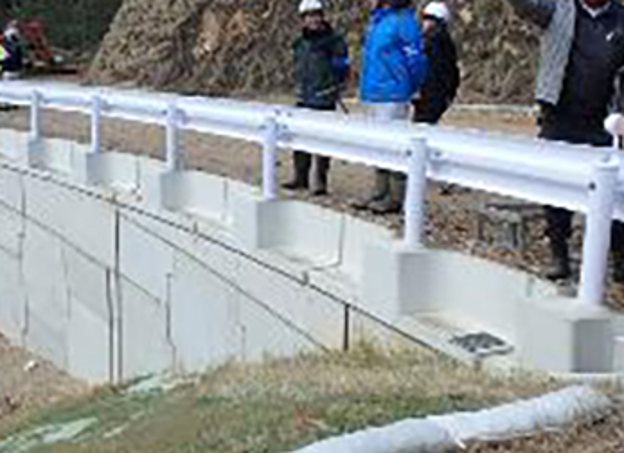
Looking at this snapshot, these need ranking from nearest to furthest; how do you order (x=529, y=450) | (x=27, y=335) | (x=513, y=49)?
1. (x=529, y=450)
2. (x=27, y=335)
3. (x=513, y=49)

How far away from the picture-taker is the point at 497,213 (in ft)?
21.6

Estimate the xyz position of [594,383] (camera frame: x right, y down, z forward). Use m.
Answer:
(1.20, 0.67, 4.57)

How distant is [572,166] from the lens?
5068 millimetres

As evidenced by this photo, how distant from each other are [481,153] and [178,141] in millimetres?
4182

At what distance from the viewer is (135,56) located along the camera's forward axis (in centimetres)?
3017

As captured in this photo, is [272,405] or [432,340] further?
[432,340]

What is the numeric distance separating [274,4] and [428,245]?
2212 cm

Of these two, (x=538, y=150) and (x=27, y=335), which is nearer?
(x=538, y=150)

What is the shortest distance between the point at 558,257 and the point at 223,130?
3291 mm

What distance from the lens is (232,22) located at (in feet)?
92.9

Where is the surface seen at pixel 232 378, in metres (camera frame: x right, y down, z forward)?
(-0.48, 0.90, 6.19)

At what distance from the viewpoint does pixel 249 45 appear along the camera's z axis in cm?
2769

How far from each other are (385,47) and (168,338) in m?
3.37

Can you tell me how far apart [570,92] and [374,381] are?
2251mm

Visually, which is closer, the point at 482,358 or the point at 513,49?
the point at 482,358

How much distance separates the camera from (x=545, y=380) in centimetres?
479

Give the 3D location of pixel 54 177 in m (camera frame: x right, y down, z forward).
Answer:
(-2.99, -0.57, 11.78)

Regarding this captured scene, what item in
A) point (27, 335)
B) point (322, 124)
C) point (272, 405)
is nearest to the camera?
point (272, 405)

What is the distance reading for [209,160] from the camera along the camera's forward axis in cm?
1155

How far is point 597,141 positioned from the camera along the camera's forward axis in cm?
622

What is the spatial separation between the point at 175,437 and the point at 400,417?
1.08 m

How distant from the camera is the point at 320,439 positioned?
13.3 ft
